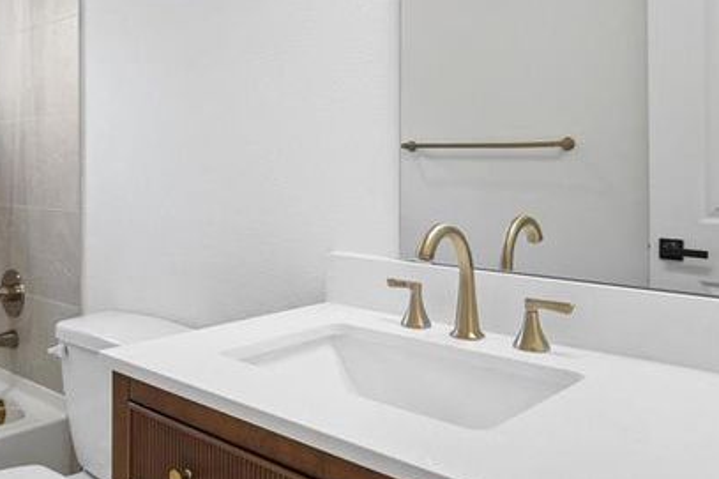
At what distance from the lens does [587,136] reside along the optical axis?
49.3 inches

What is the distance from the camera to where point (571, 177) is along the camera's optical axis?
1270 millimetres

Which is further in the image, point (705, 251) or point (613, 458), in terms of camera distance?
point (705, 251)

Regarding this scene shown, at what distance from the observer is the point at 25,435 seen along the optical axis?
2.13 m

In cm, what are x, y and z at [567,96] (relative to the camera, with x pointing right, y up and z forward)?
(33, 24, 127)

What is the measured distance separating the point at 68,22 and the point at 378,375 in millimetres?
1580

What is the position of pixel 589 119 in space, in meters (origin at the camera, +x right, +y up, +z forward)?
(0.36, 0.20, 1.25)

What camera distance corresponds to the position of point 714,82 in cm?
114

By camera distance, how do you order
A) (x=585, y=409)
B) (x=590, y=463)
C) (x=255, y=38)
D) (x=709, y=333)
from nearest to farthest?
(x=590, y=463) < (x=585, y=409) < (x=709, y=333) < (x=255, y=38)

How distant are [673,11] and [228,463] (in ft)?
2.98

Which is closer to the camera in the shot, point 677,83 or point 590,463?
point 590,463

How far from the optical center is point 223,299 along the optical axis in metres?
1.80

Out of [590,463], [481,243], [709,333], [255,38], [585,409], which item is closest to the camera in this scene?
[590,463]

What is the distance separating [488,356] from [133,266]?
3.98 ft

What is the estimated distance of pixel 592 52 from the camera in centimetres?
124

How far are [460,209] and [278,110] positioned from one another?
1.67 ft

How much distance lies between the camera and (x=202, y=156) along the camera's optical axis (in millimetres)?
1819

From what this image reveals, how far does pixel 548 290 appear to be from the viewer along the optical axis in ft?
4.14

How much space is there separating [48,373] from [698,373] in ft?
6.48

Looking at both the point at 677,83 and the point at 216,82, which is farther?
the point at 216,82

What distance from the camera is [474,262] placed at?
4.46ft

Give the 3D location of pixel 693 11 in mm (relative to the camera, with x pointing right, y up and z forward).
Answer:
(472, 335, 1147)

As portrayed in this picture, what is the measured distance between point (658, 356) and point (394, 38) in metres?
0.72
